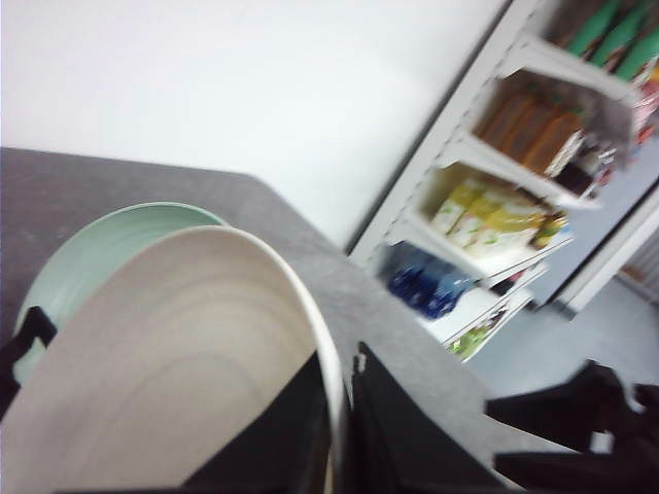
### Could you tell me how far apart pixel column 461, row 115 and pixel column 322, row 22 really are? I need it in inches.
23.4

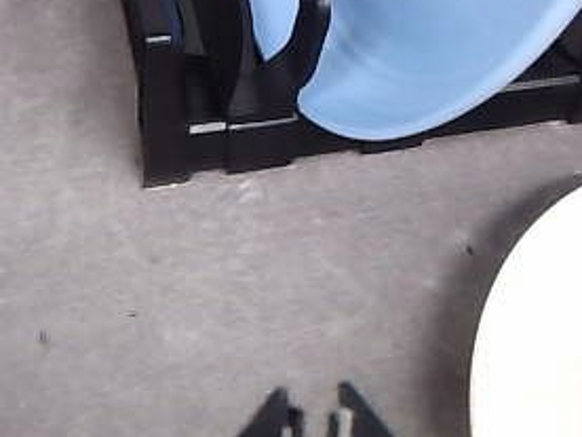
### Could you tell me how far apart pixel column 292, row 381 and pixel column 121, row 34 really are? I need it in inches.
5.9

